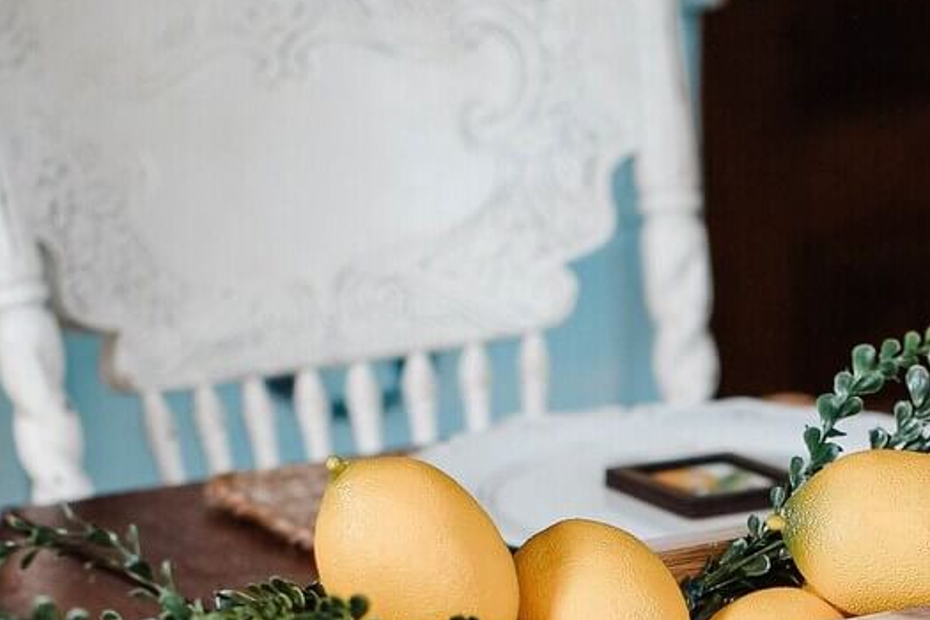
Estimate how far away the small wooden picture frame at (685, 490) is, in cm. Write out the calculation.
Endpoints: (611, 491), (785, 468)
Actual size ≈ 8.7 cm
Size in pixels = √((785 - 611)² + (491 - 468)²) = 176 px
Focal length ≈ 3340 px
Depth = focal length × actual size / size in pixels = 3340 × 8.7 / 176 = 165.1 cm
